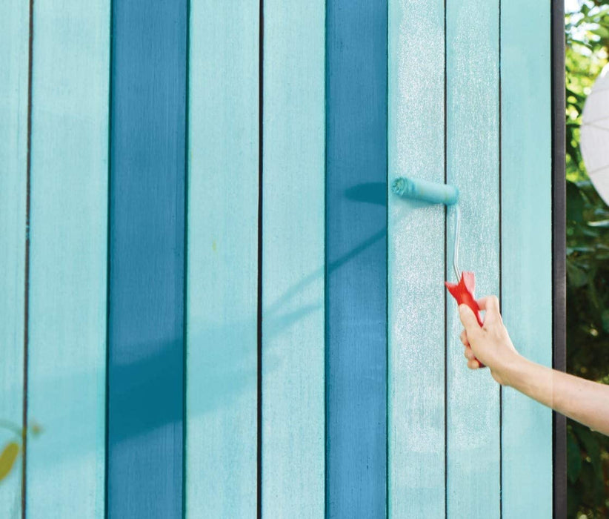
Input: Distance of the paint roller at <447, 200> from the lens in m?
Output: around 1.75 m
Input: Distance of the surface at <427, 121> from the lens in m?
Output: around 1.76 m
Input: Distance of the surface at <327, 153> from the lens in m?
Output: around 1.62 m
Input: Distance of the surface at <240, 127> from the lens in m?
Output: around 1.52 m
Input: Distance of the surface at <461, 184> from the lens in m?
Output: around 1.81 m
